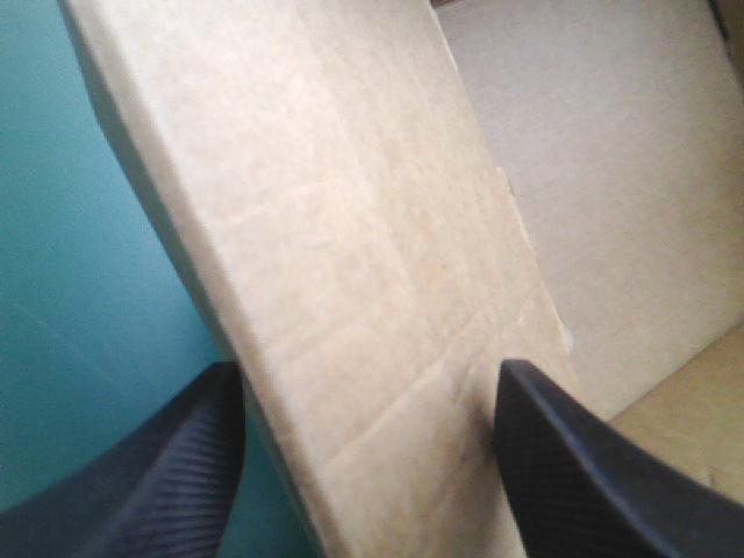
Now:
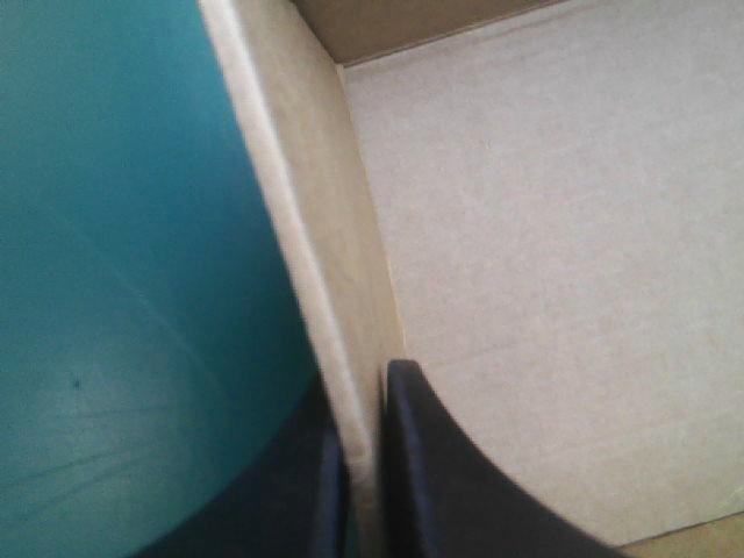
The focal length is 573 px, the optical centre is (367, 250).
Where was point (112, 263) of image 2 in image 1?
[65, 328]
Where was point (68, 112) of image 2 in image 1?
[37, 241]
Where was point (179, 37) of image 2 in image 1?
[106, 196]
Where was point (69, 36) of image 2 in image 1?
[38, 200]
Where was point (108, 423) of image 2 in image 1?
[63, 434]
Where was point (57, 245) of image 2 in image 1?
[29, 321]
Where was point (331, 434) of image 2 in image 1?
on the gripper
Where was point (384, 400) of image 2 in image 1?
on the gripper
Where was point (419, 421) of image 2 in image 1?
on the gripper
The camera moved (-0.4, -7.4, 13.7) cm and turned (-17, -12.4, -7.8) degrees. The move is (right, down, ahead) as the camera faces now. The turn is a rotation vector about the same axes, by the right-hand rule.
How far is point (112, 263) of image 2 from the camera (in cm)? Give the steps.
Same point in image 1: (65, 328)
Lens distortion: small
Corrected for the turn = (65, 328) rotated by (17, 12.4, 7.8) degrees = (211, 126)
Shift in y = 126 - 263 = -137 px
Pixels from centre = 126 - 250 = -124 px
Depth = (focal length * move down - pixels from centre * move ahead) / shift = (573 * (-7.4) - (-124) * 13.7) / (-137) = (-4240.2 - (-1698.8)) / (-137) = -2541.4 / (-137) = 18.6 cm
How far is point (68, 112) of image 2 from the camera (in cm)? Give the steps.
Same point in image 1: (37, 241)
Lens distortion: small
Corrected for the turn = (37, 241) rotated by (17, 12.4, 7.8) degrees = (188, 38)
Shift in x = 188 - 68 = 120 px
Pixels from centre = 188 - 367 = -179 px
Depth = (focal length * move right - pixels from centre * move ahead) / shift = (573 * (-0.4) - (-179) * 13.7) / 120 = (-229.2 - (-2452.3)) / 120 = 2223.1 / 120 = 18.5 cm
